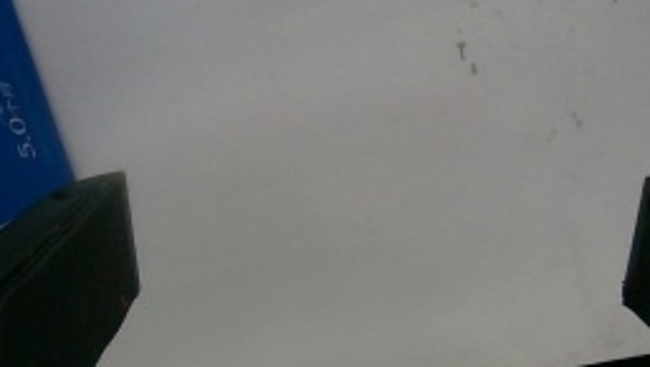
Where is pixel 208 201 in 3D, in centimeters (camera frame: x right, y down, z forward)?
(-5.4, 0.8, 25.4)

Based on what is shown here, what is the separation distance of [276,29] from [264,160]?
5.8cm

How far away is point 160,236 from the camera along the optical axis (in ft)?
0.851

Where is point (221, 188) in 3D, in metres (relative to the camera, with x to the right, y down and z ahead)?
(-0.048, 0.002, 0.252)

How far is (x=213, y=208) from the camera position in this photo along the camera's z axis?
0.255 meters

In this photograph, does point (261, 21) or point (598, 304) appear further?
point (598, 304)

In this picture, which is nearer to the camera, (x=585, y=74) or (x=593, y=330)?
(x=585, y=74)

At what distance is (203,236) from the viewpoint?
0.259 metres

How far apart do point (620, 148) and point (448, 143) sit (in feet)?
0.251

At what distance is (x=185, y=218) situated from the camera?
0.257 meters

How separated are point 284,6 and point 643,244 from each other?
17.7 centimetres

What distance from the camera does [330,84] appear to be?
0.238 m

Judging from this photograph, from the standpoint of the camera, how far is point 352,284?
0.866ft

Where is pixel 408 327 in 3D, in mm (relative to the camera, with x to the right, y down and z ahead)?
(40, 70, 269)

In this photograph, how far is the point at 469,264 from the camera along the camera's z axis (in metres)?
0.260

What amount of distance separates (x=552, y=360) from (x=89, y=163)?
0.241 m

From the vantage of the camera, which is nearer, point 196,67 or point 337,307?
point 196,67

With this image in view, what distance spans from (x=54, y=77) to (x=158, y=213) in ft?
0.249

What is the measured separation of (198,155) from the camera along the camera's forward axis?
248 millimetres

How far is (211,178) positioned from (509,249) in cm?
14.2

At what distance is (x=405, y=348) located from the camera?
0.272 m
